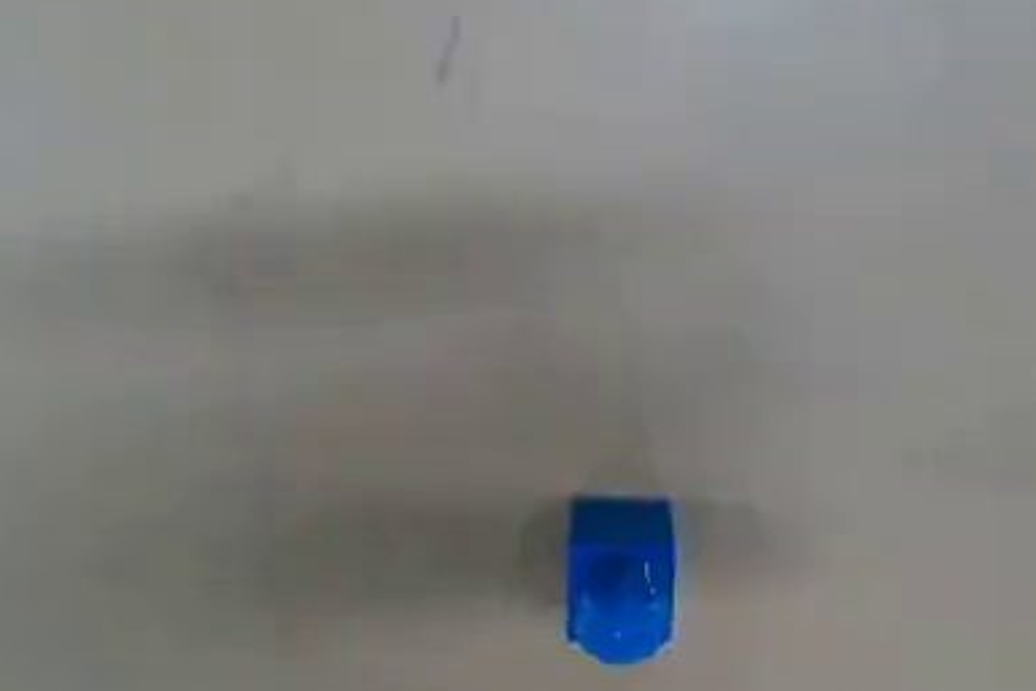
grip width for the blue block - 3 centimetres.
depth to the blue block - 30 centimetres.
